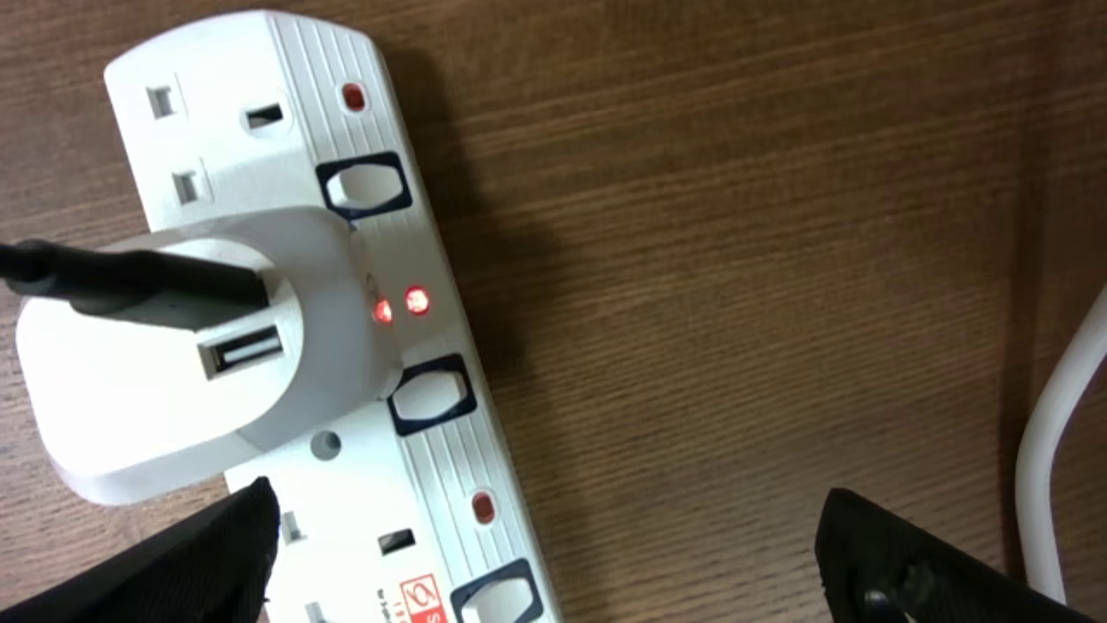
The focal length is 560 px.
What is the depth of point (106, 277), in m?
0.070
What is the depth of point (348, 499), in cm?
13.5
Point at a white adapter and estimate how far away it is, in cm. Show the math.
Location: (175, 371)
Opposite edges: (35, 414), (363, 276)
Apparent size = sqrt((363 - 35)**2 + (414 - 276)**2) = 356 px
True size ~ 6.4 cm
Depth = focal length * true size / apparent size = 560 * 6.4 / 356 = 10.1 cm
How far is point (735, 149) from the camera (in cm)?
16.5
